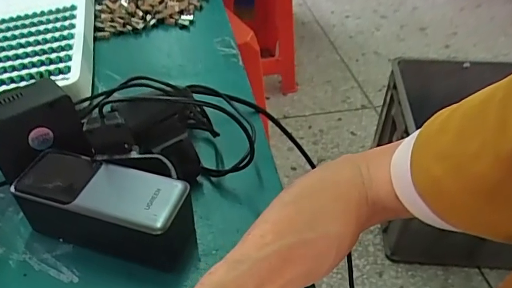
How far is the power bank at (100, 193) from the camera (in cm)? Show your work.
Edge pixels: (24, 171), (178, 211)
Actual size ≈ 12.5 cm
Size in pixels = √((178 - 24)² + (211 - 171)²) = 159 px
Focal length ≈ 420 px
Distance = focal length × actual size / size in pixels = 420 × 12.5 / 159 = 33.0 cm
